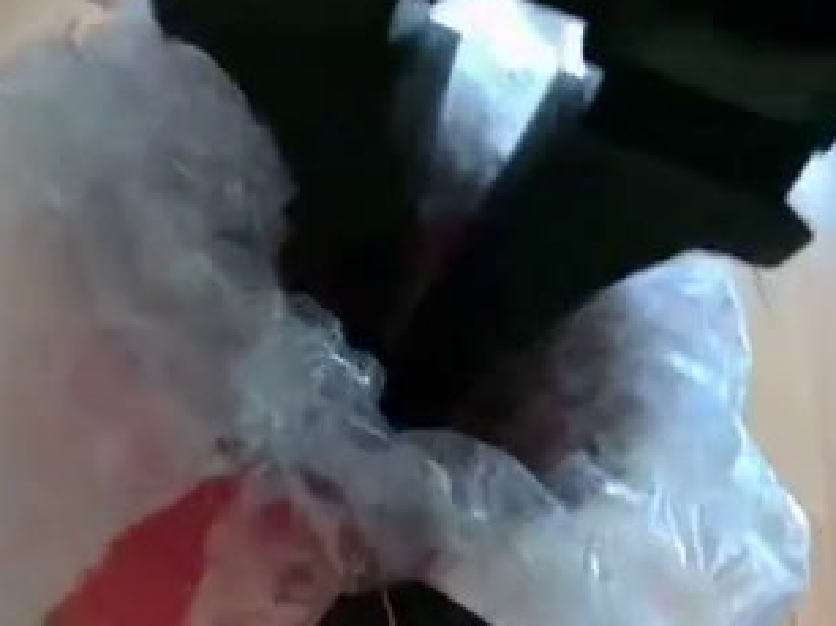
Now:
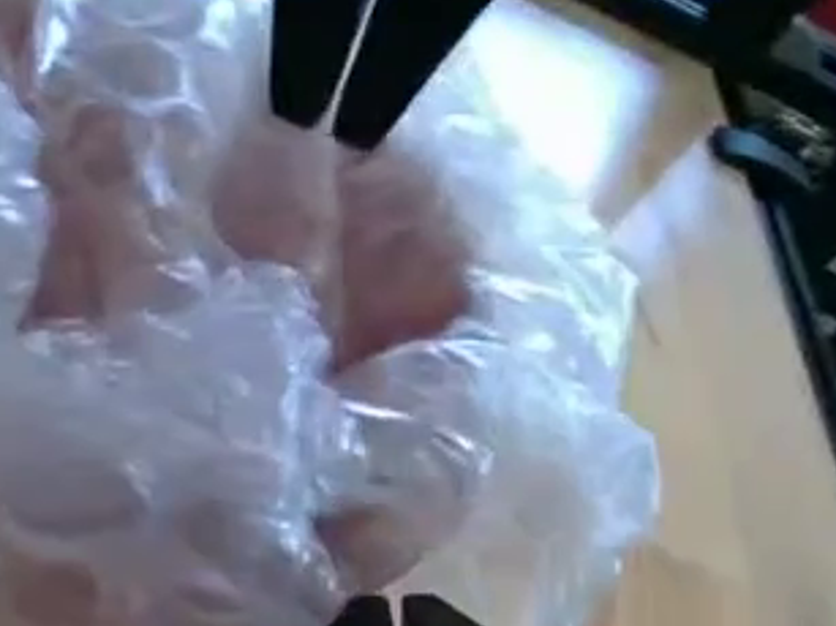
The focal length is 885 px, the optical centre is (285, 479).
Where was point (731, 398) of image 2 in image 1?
[831, 360]
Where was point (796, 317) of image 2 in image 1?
out of view
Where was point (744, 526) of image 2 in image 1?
[830, 475]
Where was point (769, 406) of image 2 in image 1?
out of view
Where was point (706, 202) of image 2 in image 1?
[829, 176]
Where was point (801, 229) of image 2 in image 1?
out of view
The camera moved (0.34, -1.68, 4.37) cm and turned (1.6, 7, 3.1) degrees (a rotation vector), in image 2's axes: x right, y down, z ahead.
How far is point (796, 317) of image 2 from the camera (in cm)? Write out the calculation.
Same point in image 1: out of view, so can't triangulate
Estimated depth ≈ 38.1 cm
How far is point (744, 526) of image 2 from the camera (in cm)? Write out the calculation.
Same point in image 1: (830, 475)
Lens distortion: small
Without the rotation = (830, 475) rotated by (-1.6, -7, -3.1) degrees = (690, 474)
Disparity in x = 690 − 744 = -54 px
Pixels from centre = 690 − 285 = 405 px
Depth = (focal length × move right − pixels from centre × move ahead) ÷ disparity = (885 × 0.34 − 405 × 4.37) ÷ (-54) = (300.9 − 1769.85) ÷ (-54) = -1468.95 ÷ (-54) = 27.2 cm
